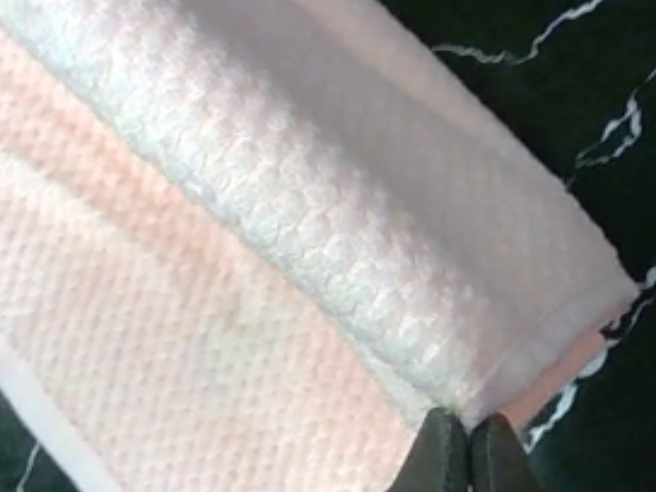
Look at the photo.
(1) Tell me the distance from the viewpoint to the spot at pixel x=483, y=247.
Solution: Estimated at 156 mm.
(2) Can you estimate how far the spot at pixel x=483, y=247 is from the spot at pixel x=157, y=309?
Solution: It's about 142 mm.
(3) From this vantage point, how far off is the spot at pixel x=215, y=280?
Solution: About 271 mm.
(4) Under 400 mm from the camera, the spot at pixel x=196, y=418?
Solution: yes
